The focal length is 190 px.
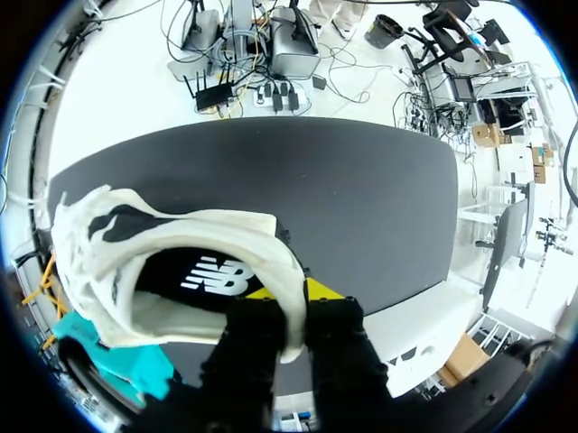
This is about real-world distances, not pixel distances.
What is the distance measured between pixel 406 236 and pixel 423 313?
0.186m

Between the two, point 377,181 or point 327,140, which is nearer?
point 327,140

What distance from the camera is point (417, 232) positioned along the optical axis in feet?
1.176

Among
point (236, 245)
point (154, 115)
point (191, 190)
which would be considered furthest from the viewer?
point (154, 115)

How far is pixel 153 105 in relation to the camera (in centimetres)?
80.5

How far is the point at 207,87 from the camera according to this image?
794 mm

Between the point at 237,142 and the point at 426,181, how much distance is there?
0.398 meters

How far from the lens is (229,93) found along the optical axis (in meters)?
0.816

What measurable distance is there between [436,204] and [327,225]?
0.296 metres

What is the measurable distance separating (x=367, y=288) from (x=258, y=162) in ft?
1.038

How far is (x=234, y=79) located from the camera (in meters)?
0.804

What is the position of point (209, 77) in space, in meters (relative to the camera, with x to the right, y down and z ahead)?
(-0.459, -0.739, 0.769)

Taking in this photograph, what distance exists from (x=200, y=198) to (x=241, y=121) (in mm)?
139

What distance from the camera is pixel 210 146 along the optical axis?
26.6 cm

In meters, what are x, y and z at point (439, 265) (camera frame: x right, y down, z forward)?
(0.400, 0.146, 0.392)

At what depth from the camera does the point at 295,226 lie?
12.03 inches

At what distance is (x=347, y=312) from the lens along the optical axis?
7.4 centimetres

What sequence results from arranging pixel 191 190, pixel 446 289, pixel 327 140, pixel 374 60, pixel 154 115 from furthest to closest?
pixel 374 60 > pixel 154 115 > pixel 446 289 > pixel 327 140 > pixel 191 190

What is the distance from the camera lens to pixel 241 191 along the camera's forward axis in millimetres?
283

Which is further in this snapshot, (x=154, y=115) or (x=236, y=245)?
(x=154, y=115)

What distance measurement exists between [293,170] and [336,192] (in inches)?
3.21

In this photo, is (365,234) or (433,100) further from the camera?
(433,100)

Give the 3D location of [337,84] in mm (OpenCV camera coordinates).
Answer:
(293, -851, 1033)
